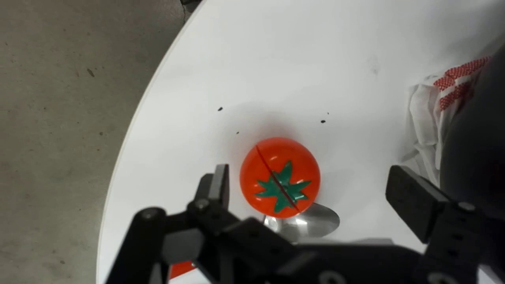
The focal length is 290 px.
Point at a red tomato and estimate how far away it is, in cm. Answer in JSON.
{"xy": [278, 163], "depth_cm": 18.8}
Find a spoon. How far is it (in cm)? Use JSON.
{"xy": [315, 222], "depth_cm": 22.7}
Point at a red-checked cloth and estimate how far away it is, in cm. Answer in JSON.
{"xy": [426, 110], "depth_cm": 22.0}
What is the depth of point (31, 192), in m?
1.053
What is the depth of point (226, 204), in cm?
13.4
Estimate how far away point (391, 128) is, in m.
0.235
